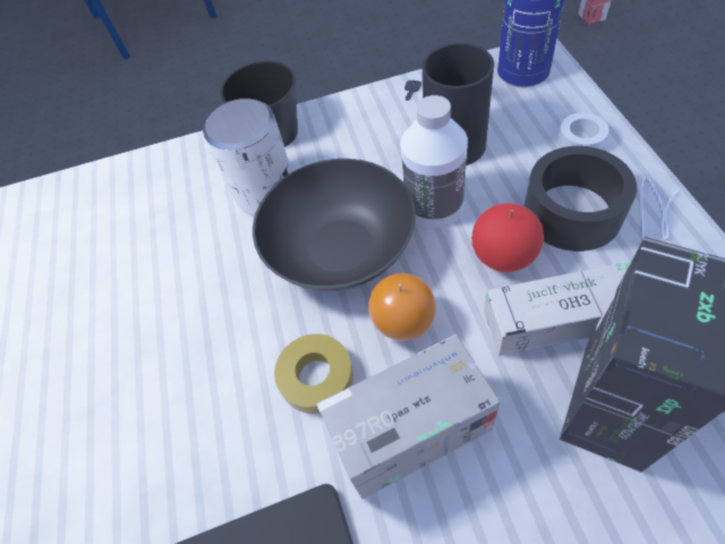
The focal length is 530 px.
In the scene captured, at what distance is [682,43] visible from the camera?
1.738 meters

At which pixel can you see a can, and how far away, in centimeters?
[247,150], 52.8 centimeters

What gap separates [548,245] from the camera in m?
0.546

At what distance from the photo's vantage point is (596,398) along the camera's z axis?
1.159 feet

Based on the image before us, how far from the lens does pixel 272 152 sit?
55.0 cm

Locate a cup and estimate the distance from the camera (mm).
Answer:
[269, 91], 675 mm

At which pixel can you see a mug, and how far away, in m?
[466, 98], 0.537 m

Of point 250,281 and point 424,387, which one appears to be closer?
point 424,387

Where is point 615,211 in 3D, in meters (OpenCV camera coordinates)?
(0.237, -0.057, 0.501)

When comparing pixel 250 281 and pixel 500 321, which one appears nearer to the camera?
pixel 500 321

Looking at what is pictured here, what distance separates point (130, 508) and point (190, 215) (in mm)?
318

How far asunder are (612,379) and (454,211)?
27.6 cm

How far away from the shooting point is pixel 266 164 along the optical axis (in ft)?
1.816

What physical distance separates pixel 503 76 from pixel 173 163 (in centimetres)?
43.3

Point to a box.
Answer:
[409, 415]

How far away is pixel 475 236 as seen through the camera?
511 millimetres

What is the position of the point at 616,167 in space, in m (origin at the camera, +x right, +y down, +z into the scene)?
(0.252, -0.104, 0.530)

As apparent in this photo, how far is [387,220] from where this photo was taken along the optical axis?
57.0 centimetres

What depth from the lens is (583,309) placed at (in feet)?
1.503

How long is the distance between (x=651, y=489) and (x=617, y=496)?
2.7cm

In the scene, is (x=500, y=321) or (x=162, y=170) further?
(x=162, y=170)
